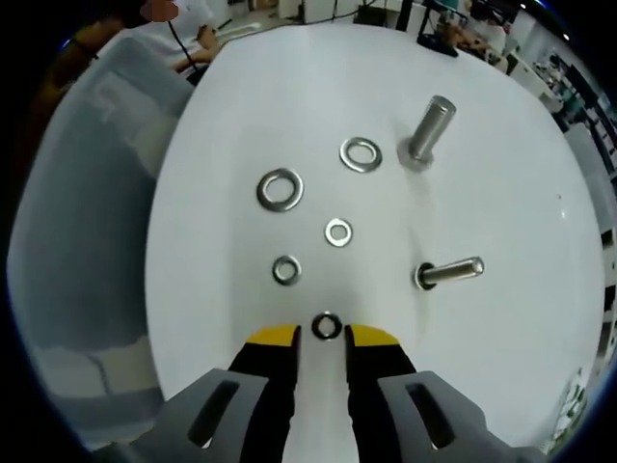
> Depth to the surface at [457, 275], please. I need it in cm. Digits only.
8.4
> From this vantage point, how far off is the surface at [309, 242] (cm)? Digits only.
13.7
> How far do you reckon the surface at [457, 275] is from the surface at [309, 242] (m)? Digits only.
0.093
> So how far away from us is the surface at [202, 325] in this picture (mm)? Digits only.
123
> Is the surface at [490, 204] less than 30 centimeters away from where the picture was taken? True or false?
True
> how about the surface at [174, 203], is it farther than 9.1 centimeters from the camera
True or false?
True
